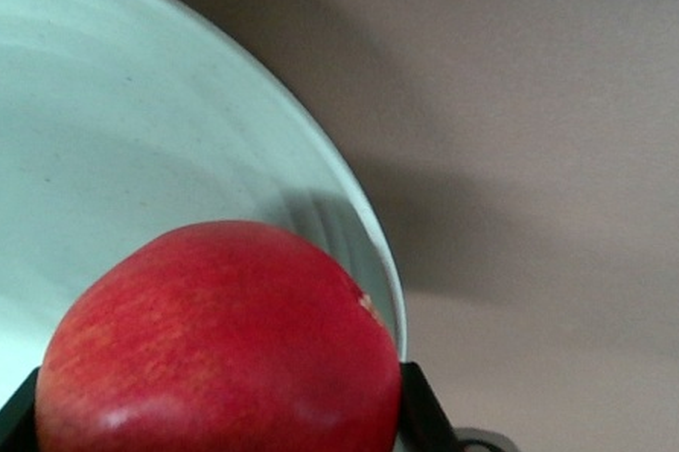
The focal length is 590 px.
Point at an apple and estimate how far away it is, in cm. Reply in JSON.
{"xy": [218, 385], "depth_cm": 10.7}
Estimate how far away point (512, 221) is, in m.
0.153
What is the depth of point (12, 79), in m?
0.156
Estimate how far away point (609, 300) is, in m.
0.160
